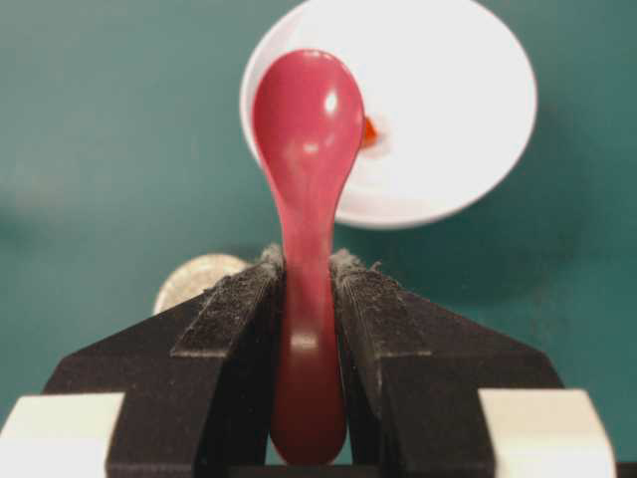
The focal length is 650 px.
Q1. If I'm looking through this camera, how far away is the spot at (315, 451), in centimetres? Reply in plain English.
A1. The spot at (315, 451) has a depth from the camera of 14.8 centimetres.

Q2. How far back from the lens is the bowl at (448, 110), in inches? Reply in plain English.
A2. Along the camera's viewing axis, the bowl at (448, 110) is 15.7 inches out.

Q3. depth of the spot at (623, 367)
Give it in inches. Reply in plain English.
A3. The camera is separated from the spot at (623, 367) by 13.7 inches.

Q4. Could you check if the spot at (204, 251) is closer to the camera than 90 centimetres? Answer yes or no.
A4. yes

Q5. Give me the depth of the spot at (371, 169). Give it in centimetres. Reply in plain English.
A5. The spot at (371, 169) has a depth from the camera of 39.5 centimetres.

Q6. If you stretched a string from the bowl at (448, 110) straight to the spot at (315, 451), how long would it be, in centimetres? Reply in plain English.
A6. A string stretched from the bowl at (448, 110) to the spot at (315, 451) would measure 29.5 centimetres.

